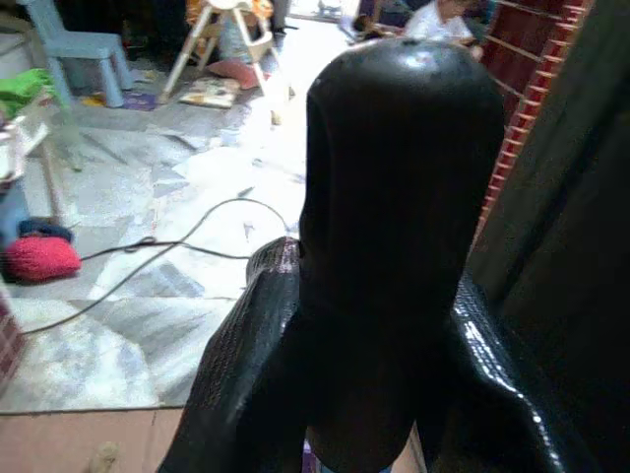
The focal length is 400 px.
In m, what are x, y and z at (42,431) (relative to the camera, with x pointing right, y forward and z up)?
(-0.535, 0.790, -0.391)

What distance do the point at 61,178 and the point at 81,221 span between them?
0.530 feet

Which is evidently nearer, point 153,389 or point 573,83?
point 573,83

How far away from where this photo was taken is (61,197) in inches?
46.46

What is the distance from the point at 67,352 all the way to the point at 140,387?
0.198 m

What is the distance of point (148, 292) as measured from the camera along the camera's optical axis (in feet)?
3.558

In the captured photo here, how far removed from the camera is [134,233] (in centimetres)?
125.7

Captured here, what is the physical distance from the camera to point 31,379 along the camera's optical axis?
2.815ft

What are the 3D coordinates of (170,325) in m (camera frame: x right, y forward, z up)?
(-0.363, 1.011, -0.236)

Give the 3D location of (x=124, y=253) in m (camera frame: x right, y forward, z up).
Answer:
(-0.562, 1.183, -0.063)

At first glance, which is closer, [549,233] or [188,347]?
[549,233]

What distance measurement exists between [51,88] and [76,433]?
0.803 meters

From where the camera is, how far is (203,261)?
47.45 inches

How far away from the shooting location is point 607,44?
510mm

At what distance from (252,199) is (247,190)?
0.061 metres

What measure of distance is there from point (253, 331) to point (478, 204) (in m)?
0.042

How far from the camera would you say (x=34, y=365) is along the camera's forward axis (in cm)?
88.3

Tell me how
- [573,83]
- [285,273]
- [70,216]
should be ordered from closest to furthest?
[285,273], [573,83], [70,216]

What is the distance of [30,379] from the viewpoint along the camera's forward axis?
2.814 ft

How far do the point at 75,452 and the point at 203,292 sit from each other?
1.490ft

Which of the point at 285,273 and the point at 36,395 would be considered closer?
the point at 285,273

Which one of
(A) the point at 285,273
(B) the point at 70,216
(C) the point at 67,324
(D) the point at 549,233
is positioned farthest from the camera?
(B) the point at 70,216

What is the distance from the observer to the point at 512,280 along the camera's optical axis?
763 millimetres
